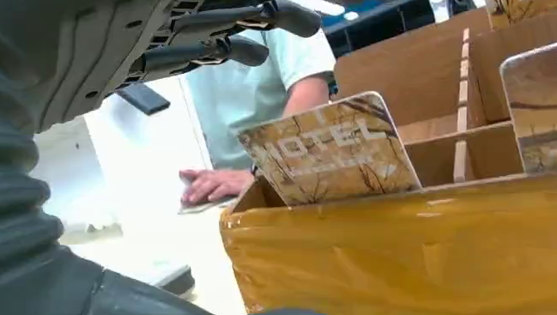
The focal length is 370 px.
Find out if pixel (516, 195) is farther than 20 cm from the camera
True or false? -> False
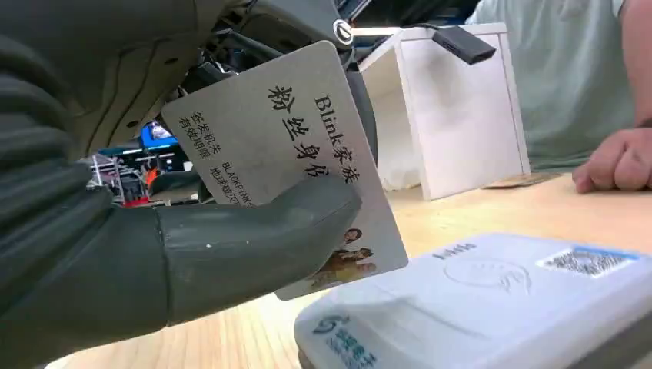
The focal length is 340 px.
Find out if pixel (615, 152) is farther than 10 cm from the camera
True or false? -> True
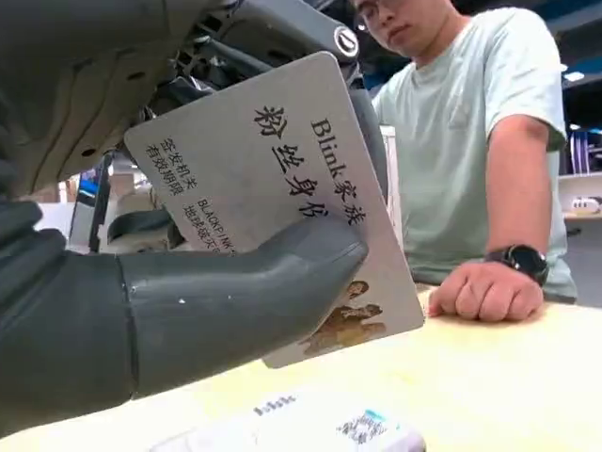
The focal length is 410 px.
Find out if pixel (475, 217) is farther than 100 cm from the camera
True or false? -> False
